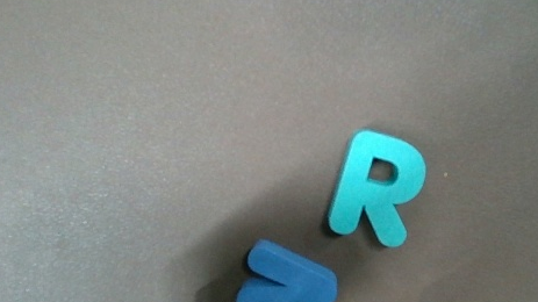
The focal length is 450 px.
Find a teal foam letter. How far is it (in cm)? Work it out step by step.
Position in the image: (360, 193)
Edge pixels: (369, 220), (394, 137)
Apparent size = √((394 - 369)² + (220 - 137)²) = 87 px
Real size ≈ 2.7 cm
Distance from the camera = focal length × real size / apparent size = 450 × 2.7 / 87 = 14.0 cm
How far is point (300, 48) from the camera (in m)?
0.140
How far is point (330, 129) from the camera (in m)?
0.145
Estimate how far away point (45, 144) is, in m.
0.145
